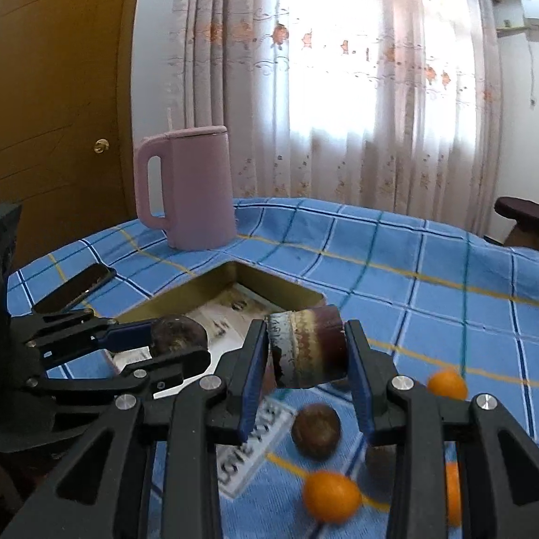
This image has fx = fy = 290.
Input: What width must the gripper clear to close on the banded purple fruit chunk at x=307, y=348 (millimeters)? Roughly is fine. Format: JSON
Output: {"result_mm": 26}
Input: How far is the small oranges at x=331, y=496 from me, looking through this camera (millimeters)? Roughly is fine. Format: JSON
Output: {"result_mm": 122}
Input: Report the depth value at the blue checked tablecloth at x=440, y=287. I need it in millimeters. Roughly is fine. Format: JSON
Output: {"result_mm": 372}
